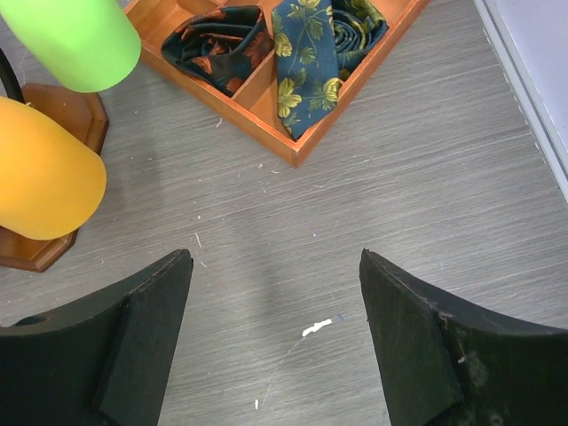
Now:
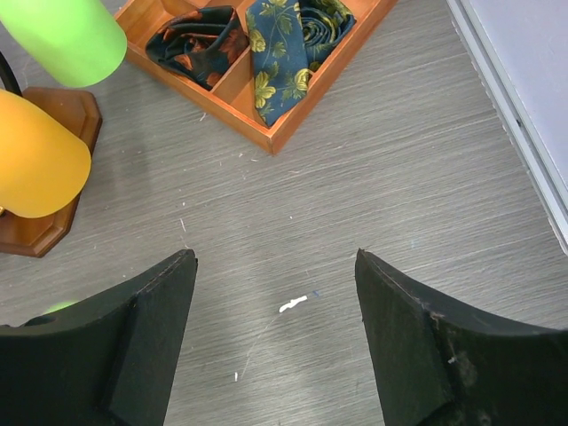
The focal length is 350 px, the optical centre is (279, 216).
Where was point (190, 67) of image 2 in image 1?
[209, 71]
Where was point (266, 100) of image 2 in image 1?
[291, 109]
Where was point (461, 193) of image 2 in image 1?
[492, 213]
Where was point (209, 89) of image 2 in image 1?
[230, 95]
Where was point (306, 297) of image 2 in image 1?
[331, 321]
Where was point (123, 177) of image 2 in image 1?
[133, 187]
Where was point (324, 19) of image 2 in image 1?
[354, 23]
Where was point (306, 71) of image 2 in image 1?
[337, 80]
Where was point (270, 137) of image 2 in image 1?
[297, 150]
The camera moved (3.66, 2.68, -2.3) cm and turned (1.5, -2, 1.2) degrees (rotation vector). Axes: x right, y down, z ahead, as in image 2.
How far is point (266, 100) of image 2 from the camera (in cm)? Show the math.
Match in image 1: (291, 109)
Lens distortion: small
Corrected for the turn = (291, 109) rotated by (-1.5, 2, -1.2) degrees = (301, 118)
Parallax in x = 301 − 266 = 35 px
Pixels from centre = 301 − 279 = 22 px
Depth = (focal length × move right − pixels from centre × move ahead) ÷ parallax = (350 × 3.66 − 22 × (-2.3)) ÷ 35 = (1281 − (-50.6)) ÷ 35 = 1331.6 ÷ 35 = 38.0 cm
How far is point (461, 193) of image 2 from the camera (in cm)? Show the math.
Match in image 1: (492, 213)
Lens distortion: small
Corrected for the turn = (492, 213) rotated by (-1.5, 2, -1.2) degrees = (509, 218)
Parallax in x = 509 − 461 = 48 px
Pixels from centre = 509 − 279 = 230 px
Depth = (focal length × move right − pixels from centre × move ahead) ÷ parallax = (350 × 3.66 − 230 × (-2.3)) ÷ 48 = (1281 − (-529)) ÷ 48 = 1810 ÷ 48 = 37.7 cm
